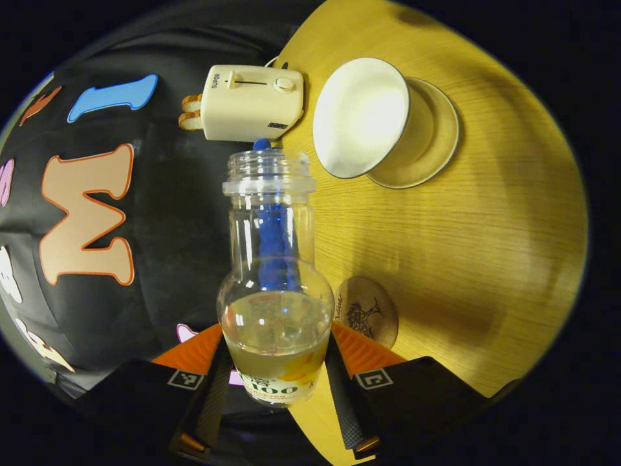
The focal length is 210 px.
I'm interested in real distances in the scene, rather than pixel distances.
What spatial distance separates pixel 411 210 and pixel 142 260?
1.719 feet

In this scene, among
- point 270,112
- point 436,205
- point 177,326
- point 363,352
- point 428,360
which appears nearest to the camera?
point 428,360

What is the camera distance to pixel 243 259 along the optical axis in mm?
83

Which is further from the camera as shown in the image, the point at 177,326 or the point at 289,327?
the point at 177,326

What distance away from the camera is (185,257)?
42.3 cm

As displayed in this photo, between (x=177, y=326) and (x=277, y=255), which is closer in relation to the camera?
(x=277, y=255)

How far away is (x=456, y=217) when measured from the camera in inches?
4.15

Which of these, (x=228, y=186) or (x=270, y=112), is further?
(x=270, y=112)

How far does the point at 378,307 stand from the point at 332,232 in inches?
4.49

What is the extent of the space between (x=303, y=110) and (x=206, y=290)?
0.49m

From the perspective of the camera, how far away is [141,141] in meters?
0.33

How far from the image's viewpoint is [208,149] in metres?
0.43

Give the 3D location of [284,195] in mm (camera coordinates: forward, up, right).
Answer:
(78, 16, -10)

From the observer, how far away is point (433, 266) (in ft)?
0.40

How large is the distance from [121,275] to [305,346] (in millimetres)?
510

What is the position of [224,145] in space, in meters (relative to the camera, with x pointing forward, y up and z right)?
(0.452, 0.255, -0.210)

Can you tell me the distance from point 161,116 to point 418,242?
0.60 m

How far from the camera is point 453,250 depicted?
0.354ft

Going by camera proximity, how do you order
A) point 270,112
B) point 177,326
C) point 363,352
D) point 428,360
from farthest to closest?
point 177,326 → point 270,112 → point 363,352 → point 428,360

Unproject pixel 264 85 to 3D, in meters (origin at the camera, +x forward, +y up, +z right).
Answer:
(0.228, 0.249, -0.056)

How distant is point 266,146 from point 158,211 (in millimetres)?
298

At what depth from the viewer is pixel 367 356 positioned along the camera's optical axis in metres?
0.09

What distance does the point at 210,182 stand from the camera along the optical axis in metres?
0.45
